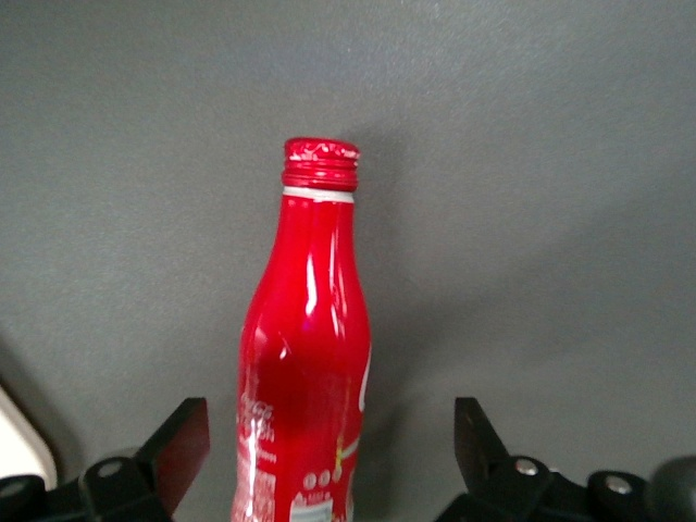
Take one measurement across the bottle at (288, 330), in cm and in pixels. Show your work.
Real span ~ 4.8 cm
Opposite edges: (242, 328), (369, 334)
Span in pixels = sqrt((369 - 242)**2 + (334 - 328)**2) = 127 px
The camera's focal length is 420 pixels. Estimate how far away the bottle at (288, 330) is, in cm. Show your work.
Distance from the camera = focal length * real span / span in pixels = 420 * 4.8 / 127 = 15.9 cm
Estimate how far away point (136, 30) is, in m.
0.177
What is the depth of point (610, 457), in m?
0.198
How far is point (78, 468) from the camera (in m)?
0.210
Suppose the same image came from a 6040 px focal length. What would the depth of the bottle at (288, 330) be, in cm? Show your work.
Distance from the camera = focal length * real span / span in pixels = 6040 * 4.8 / 127 = 228.3 cm
